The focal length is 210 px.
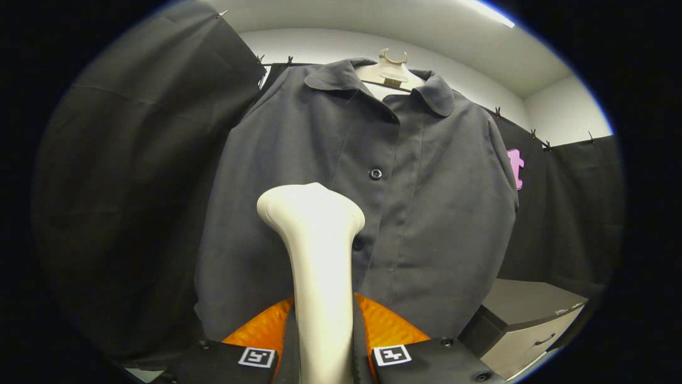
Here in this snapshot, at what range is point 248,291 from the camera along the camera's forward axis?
0.198 m

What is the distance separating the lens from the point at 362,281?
0.715ft

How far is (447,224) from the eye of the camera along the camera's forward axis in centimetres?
23.8

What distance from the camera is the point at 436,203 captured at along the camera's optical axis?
246 mm

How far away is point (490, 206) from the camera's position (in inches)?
9.38

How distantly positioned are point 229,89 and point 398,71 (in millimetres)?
915

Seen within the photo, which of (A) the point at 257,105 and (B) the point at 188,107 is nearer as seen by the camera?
(A) the point at 257,105

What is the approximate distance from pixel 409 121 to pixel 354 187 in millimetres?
145

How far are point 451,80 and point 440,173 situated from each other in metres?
2.277

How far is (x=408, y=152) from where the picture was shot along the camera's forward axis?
0.264 metres

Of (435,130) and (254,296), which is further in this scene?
(435,130)

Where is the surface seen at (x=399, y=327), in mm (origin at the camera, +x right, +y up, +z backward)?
(33, -81, -83)

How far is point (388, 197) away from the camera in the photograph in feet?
0.804

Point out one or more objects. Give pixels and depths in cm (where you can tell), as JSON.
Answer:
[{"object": "dark grey buttoned shirt", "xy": [422, 204], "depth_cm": 24.5}, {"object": "cream garment steamer", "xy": [315, 242], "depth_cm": 12.2}, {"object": "pale hanger", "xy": [388, 72]}, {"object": "drawer", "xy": [533, 332]}]

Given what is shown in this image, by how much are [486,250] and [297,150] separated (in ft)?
0.988

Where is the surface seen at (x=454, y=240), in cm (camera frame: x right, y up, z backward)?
(14.9, -6.8, -23.2)

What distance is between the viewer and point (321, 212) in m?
0.137

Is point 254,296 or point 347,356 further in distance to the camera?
point 254,296
